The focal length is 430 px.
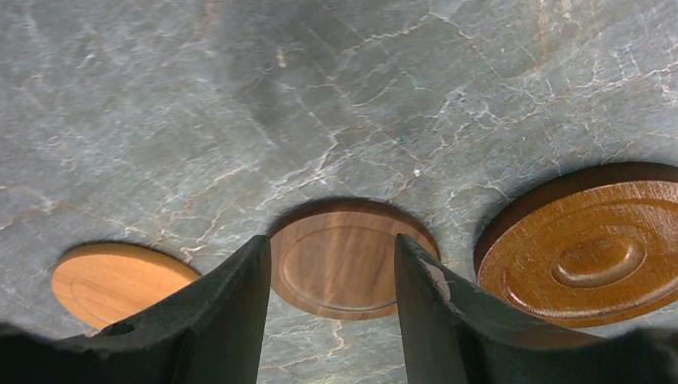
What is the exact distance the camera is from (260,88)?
15.5cm

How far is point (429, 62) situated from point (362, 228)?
8.1 centimetres

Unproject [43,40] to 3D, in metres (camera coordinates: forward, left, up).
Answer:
(0.145, 0.102, 0.052)

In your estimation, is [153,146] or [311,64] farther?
[153,146]

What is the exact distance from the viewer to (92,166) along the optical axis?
18.3cm

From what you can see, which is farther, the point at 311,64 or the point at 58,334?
the point at 58,334

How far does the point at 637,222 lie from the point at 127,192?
8.79 inches

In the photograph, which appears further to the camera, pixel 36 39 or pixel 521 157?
pixel 521 157

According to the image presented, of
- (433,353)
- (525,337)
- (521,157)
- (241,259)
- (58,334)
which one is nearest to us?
(525,337)

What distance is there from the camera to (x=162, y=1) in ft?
0.442

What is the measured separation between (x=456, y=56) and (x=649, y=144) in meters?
0.088

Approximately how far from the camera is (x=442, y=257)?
21.6 centimetres

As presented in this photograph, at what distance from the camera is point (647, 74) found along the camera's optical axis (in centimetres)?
14.6

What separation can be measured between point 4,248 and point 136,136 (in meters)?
0.121

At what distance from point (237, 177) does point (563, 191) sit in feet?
0.442

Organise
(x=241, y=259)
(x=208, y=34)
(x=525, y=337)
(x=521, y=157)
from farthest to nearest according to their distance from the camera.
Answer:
(x=521, y=157) > (x=208, y=34) > (x=241, y=259) > (x=525, y=337)

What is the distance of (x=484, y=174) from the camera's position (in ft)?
0.585

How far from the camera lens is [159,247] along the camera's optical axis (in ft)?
0.718

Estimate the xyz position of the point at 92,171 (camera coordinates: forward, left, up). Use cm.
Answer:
(18.5, 10.7, 0.9)

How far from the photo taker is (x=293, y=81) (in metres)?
0.153

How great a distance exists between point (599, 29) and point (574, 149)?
0.049 m

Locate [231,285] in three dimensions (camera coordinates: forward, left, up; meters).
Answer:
(0.097, 0.024, -0.021)

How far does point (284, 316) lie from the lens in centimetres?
25.8
